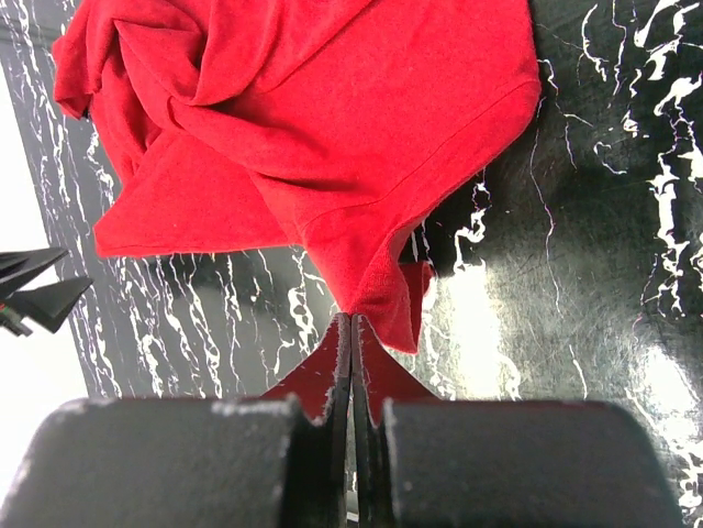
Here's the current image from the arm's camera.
Question: From the camera, how far is the spot at pixel [207, 149]?
Answer: 0.394 m

Question: am i right that the spot at pixel [71, 31] is further from camera than the spot at pixel [535, 94]
Yes or no?
Answer: Yes

Question: Tell me the distance from the viewpoint to the spot at pixel [495, 54].
Answer: 0.256 m

Question: How far is the spot at pixel [535, 94] from the spot at pixel [20, 411]?
Answer: 0.872 m

Question: Distance from camera: which is greater, the spot at pixel [20, 411] or the spot at pixel [186, 364]?
Answer: The spot at pixel [20, 411]

Question: Camera-to-spot at pixel [424, 80] range?
Answer: 0.279 m

Question: Work out how far the spot at pixel [424, 80] is from the spot at pixel [71, 31].
Answer: 0.426 m

Question: Compute the norm of the vector from the spot at pixel [495, 54] to the spot at pixel [207, 149].
Answer: 0.261 m

